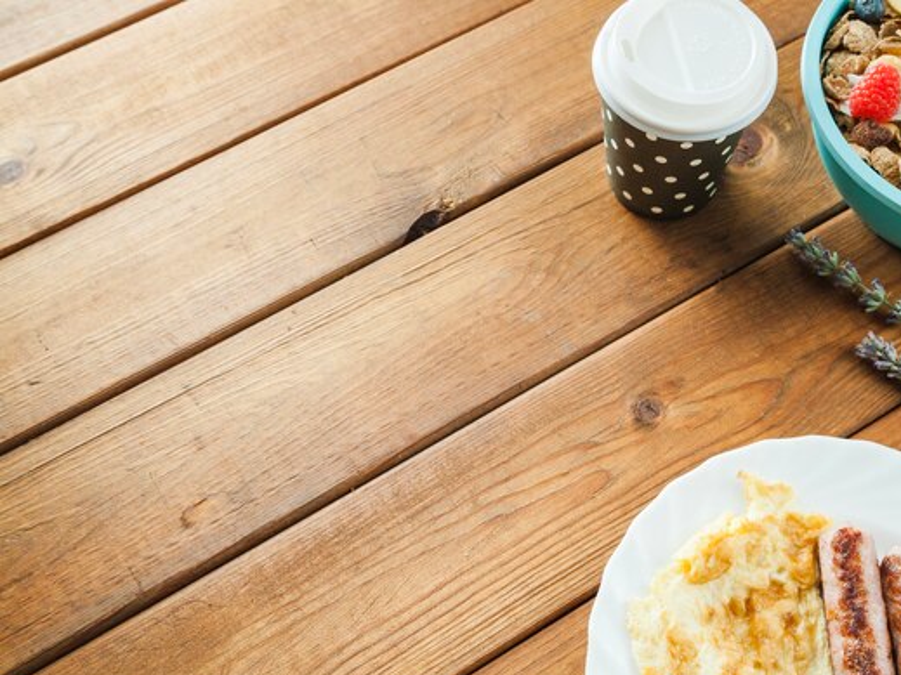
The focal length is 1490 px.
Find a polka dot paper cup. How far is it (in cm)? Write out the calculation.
Location: (662, 169)
Opposite edges: (606, 155), (721, 181)
Apparent size = sqrt((721 - 606)**2 + (181 - 155)**2) = 118 px
True size ~ 6.1 cm
Distance from the camera = focal length * true size / apparent size = 1490 * 6.1 / 118 = 77.0 cm
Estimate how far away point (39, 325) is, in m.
0.80
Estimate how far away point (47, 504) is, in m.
0.76
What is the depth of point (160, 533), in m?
0.76
